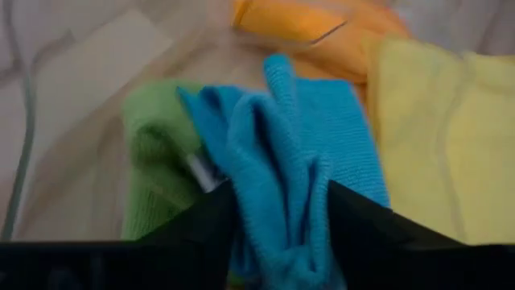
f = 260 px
Q: Estimate the sideways and vertical offset of the soft blue microfiber towel near (288, 141) from the gripper's line of sight. (in inches) Return JSON. Count right and up as positive.
A: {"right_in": 0.0, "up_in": 1.0}
Q: wrist cam says up or down from the gripper axis for the orange towel near (331, 32)? Return JSON.
A: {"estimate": "up"}
Q: Forward distance along the gripper's pointing direction, fingertips to the orange towel near (331, 32)? (in inches) Return JSON.
A: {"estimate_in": 4.3}
Q: Lateral offset direction of the orange towel near (331, 32) relative to the TCP: left or right? Return JSON.
A: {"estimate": "right"}
Q: tool tip to the yellow towel near (440, 100), distance please
(in inches) Return JSON.
A: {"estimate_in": 8.5}
